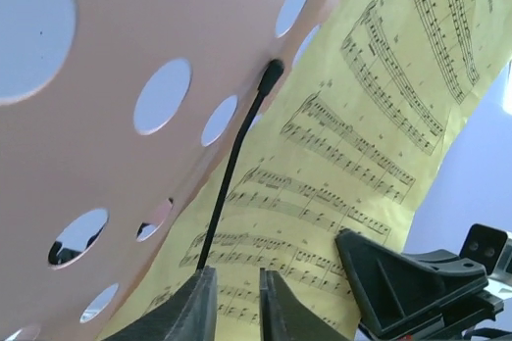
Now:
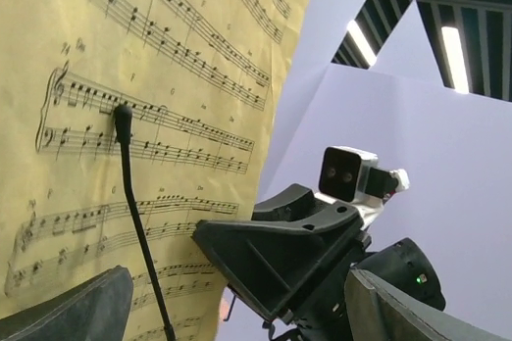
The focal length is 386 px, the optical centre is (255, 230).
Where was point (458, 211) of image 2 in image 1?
hidden
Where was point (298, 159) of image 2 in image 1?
hidden
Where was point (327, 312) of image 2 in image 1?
out of view
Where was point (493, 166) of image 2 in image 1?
out of view
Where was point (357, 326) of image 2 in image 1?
on the gripper
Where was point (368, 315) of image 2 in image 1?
on the gripper
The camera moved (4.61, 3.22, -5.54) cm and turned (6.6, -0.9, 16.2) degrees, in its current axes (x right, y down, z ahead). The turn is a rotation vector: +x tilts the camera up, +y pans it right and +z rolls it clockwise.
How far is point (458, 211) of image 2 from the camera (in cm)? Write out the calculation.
In image 1: hidden, so can't triangulate
Estimated depth ≈ 76.4 cm
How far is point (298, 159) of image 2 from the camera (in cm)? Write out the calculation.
In image 1: hidden, so can't triangulate
Estimated depth ≈ 99.8 cm
